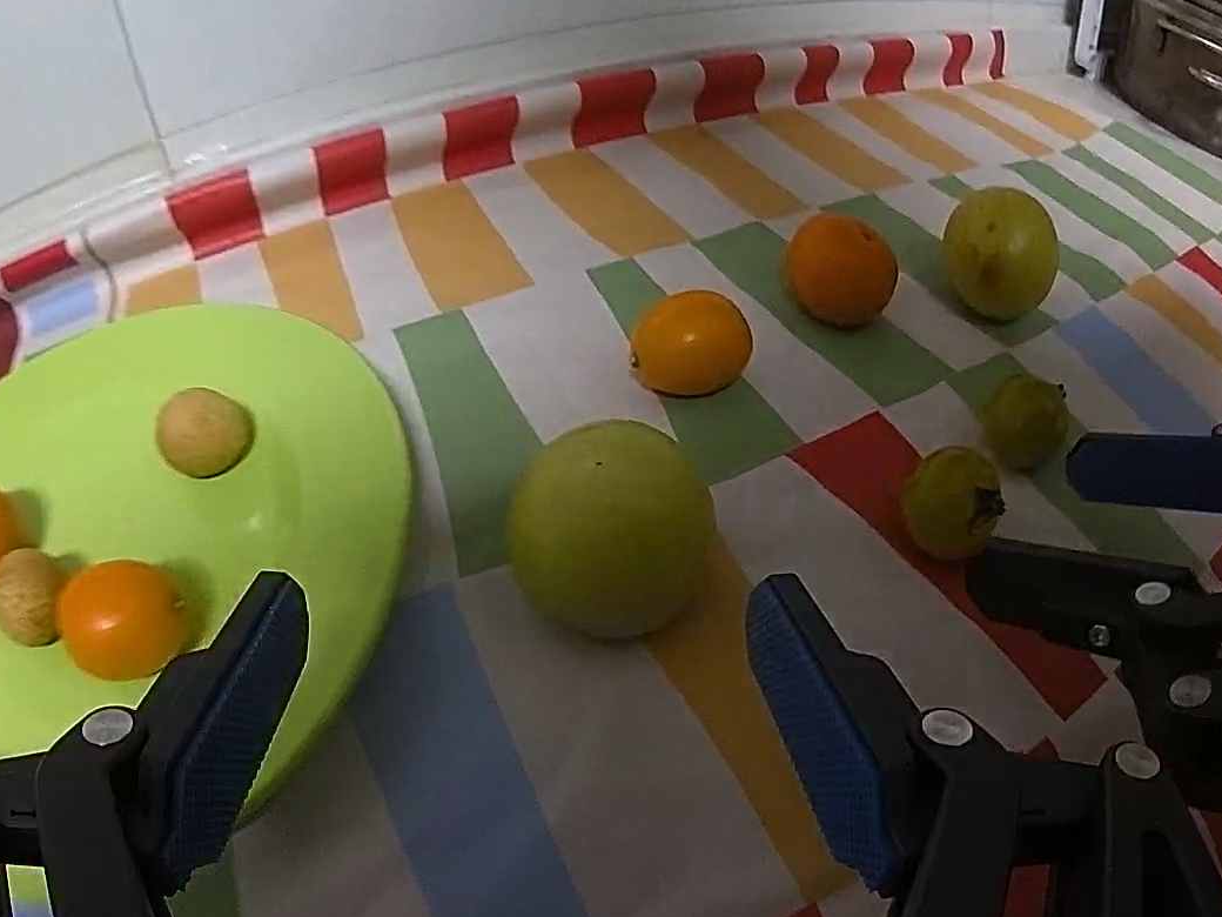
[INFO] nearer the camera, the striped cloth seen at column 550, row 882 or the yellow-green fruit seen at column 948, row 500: The striped cloth.
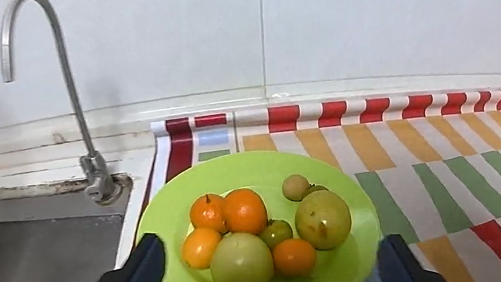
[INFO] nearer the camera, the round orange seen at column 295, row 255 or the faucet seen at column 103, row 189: The round orange.
